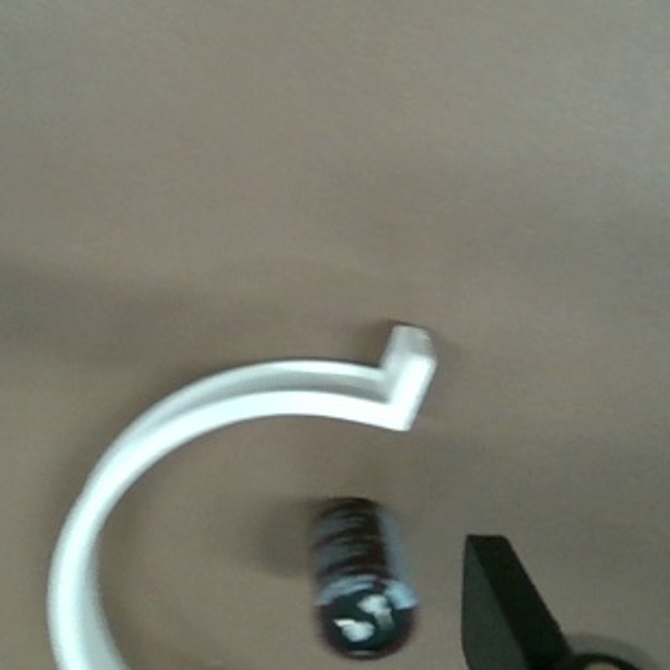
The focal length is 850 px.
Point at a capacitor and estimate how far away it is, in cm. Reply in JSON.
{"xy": [364, 601], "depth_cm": 23.9}
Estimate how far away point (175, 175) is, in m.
0.260
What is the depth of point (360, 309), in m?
0.268
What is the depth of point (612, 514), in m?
0.282
